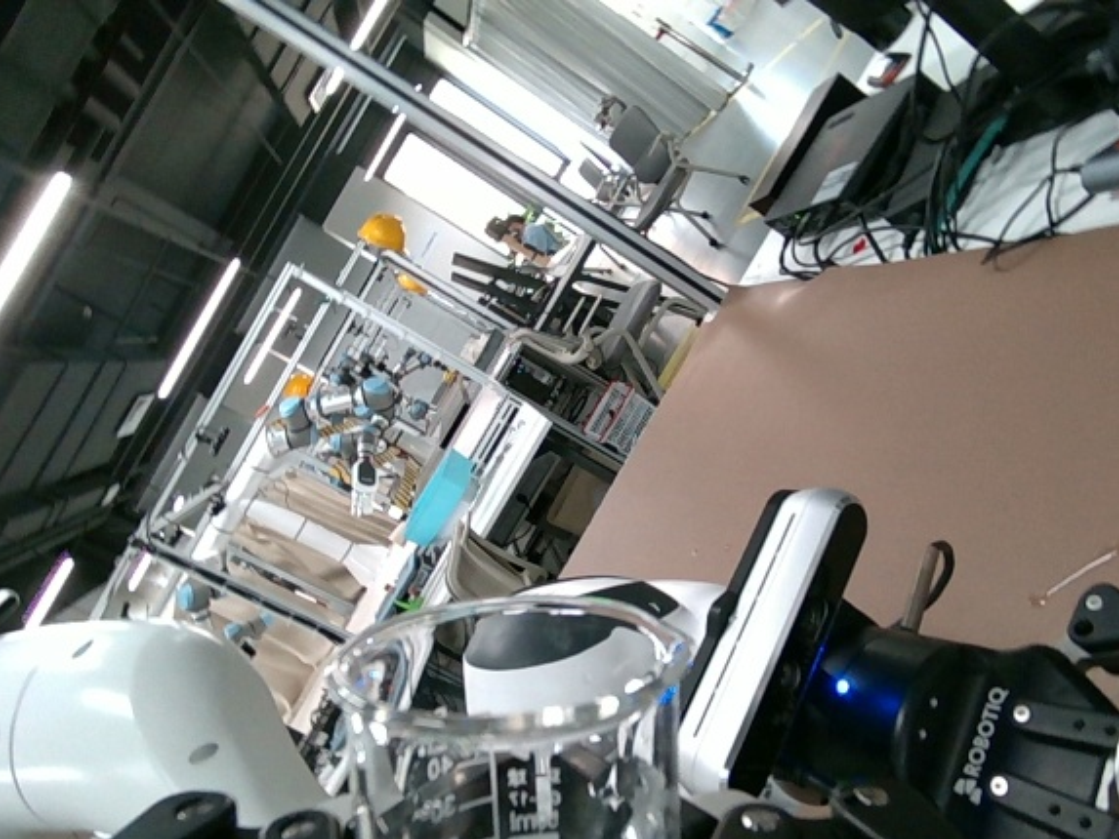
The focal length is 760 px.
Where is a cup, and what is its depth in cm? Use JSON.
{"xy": [512, 720], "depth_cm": 9.6}
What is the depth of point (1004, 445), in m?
0.543
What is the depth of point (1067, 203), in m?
0.623
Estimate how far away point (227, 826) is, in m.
0.100
